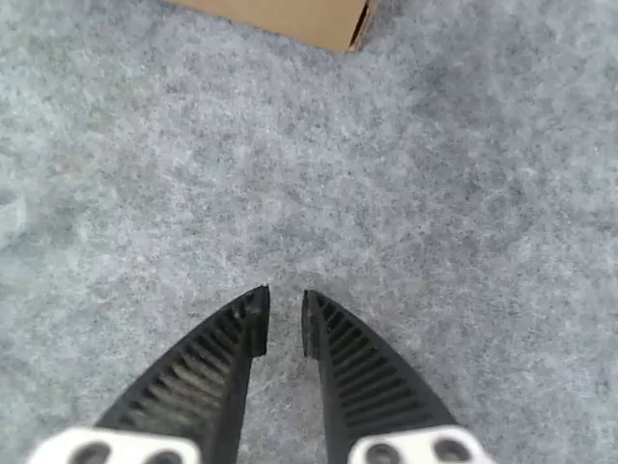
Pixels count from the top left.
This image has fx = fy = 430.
Depth comparison of pixel [216, 398] and pixel [545, 412]: the farther is pixel [545, 412].
Pixel [434, 194] is at a depth of 154 millimeters.
The range from the camera to pixel [279, 268] is 145 millimeters.
